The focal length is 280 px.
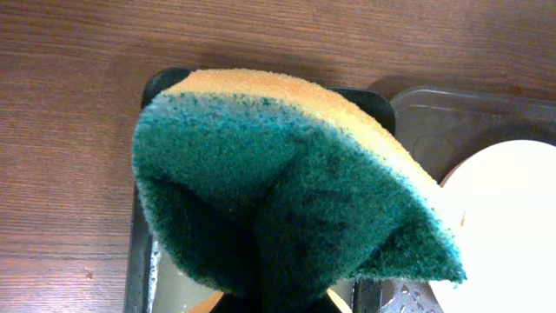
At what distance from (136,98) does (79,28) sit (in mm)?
75

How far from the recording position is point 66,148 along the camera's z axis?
22.9 centimetres

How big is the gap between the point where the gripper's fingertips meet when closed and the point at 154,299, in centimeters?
18.8

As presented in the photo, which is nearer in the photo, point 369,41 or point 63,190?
point 63,190

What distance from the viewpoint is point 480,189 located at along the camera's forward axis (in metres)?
0.269

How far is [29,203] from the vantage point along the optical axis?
0.224 meters

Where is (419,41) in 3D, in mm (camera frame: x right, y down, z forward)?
(135, -111, 269)

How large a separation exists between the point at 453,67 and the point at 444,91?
0.032 metres

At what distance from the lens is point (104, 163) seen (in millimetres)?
232

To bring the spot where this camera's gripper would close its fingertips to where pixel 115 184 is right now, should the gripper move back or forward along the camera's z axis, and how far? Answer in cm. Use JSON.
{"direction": "forward", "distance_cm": 13.7}

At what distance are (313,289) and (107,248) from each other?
0.746 ft

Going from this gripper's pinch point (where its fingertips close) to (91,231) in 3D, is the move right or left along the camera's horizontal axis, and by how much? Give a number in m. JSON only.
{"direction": "left", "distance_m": 0.152}

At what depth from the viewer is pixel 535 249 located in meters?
0.275

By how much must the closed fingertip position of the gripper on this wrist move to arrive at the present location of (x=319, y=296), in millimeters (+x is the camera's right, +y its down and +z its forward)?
(10, -3, -32)

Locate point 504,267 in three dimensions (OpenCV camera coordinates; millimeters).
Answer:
(219, 107, 271)

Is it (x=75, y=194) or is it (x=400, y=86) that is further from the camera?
(x=400, y=86)

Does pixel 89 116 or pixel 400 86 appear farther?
pixel 400 86

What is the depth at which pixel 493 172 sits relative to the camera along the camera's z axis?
0.270 meters

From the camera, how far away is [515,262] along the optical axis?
272 millimetres

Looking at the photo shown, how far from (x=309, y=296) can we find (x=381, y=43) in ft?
0.854

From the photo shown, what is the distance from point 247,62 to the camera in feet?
0.816

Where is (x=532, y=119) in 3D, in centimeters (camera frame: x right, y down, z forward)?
(25.5, -3.8, 28.0)

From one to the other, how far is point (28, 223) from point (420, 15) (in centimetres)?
39.1

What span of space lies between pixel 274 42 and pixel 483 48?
20.8 centimetres

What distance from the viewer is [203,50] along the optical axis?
0.245 metres
